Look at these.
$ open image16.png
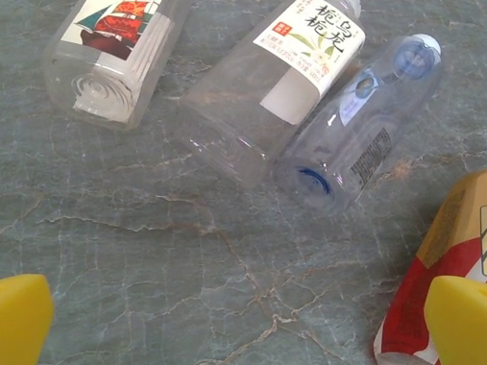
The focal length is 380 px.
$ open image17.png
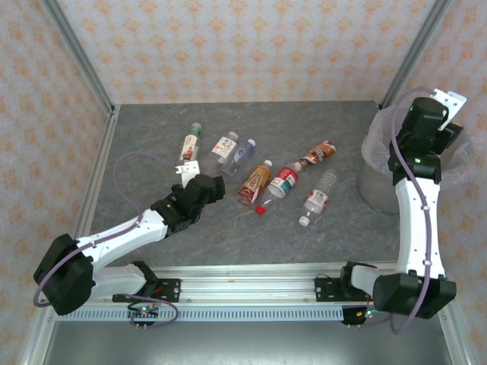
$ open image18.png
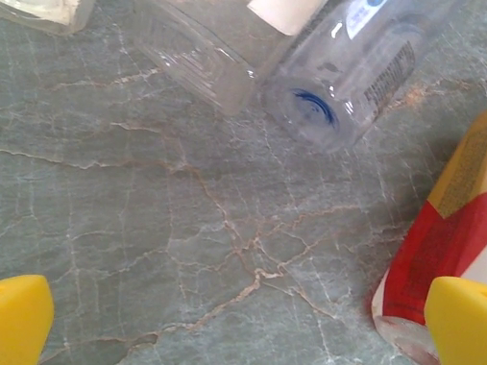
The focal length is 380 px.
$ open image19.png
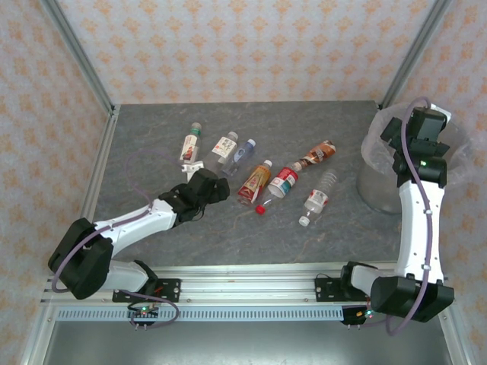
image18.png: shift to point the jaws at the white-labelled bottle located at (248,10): Right by 4 millimeters and up by 57 millimeters.
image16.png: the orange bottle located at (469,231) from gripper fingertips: 180 millimeters.
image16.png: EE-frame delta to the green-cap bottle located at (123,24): Left by 67 millimeters, up by 45 millimeters and forward by 157 millimeters.
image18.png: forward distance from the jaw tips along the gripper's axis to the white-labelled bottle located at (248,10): 111 millimeters.
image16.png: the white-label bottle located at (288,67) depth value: 248 millimeters.
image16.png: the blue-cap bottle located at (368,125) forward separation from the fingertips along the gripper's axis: 158 millimeters.
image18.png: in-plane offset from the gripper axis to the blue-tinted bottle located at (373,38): Right by 64 millimeters and up by 43 millimeters.
